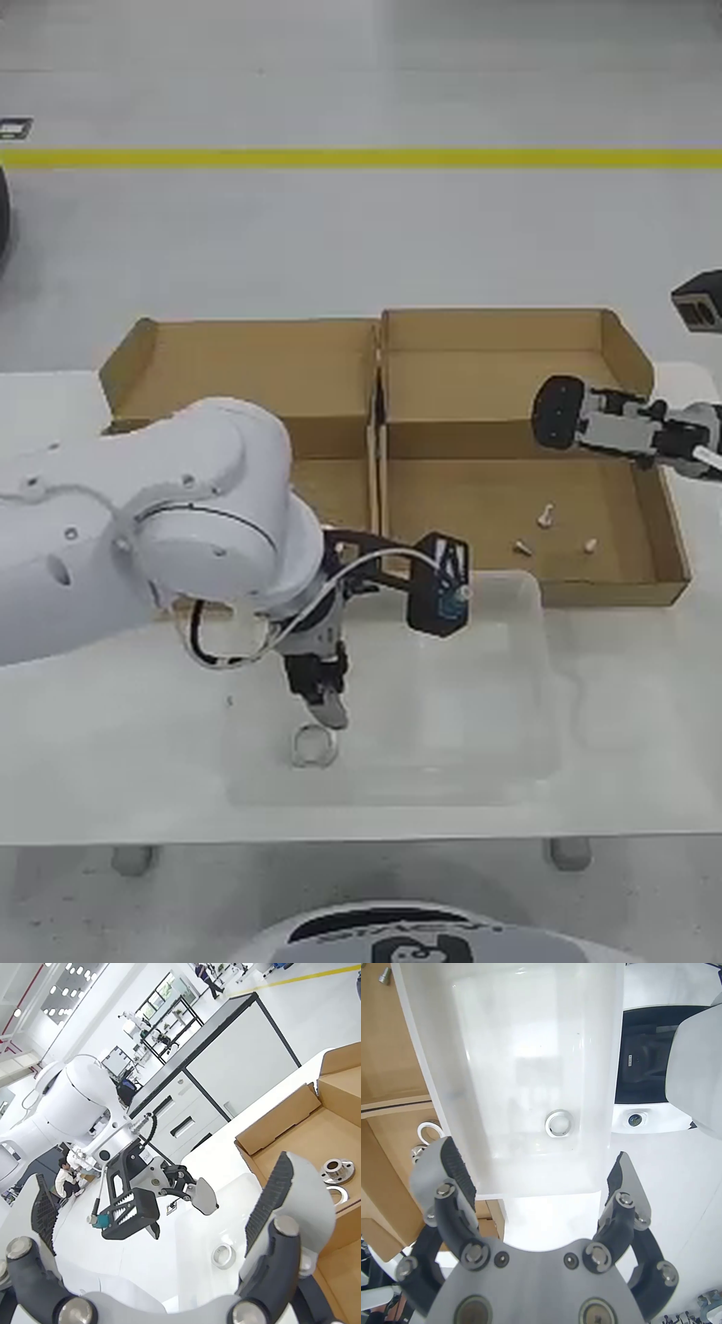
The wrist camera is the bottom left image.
* **excess range of the surface at [39, 1003] relative to the flange at pixel [334, 1168]:** 497 centimetres.
* **the surface at [70, 1019] observed depth:** 569 centimetres.
* **excess range of the surface at [13, 1014] relative to the surface at [112, 1282]:** 482 centimetres.
